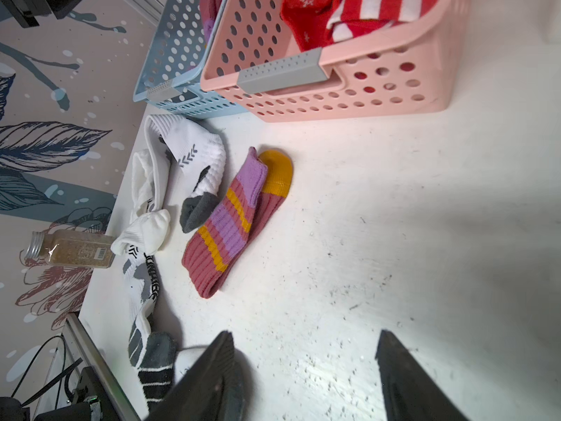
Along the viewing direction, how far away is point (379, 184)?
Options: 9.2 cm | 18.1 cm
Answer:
18.1 cm
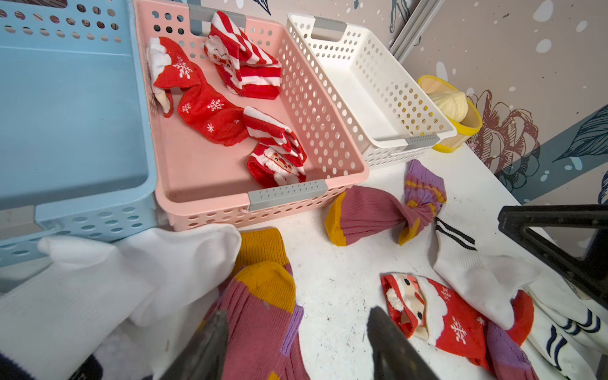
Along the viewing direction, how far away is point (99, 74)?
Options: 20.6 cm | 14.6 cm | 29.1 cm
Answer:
29.1 cm
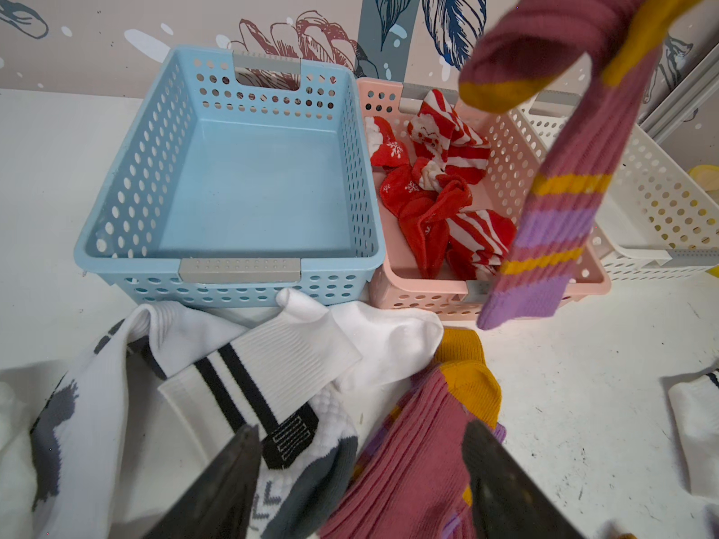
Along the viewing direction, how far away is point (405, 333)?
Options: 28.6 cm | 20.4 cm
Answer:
28.6 cm
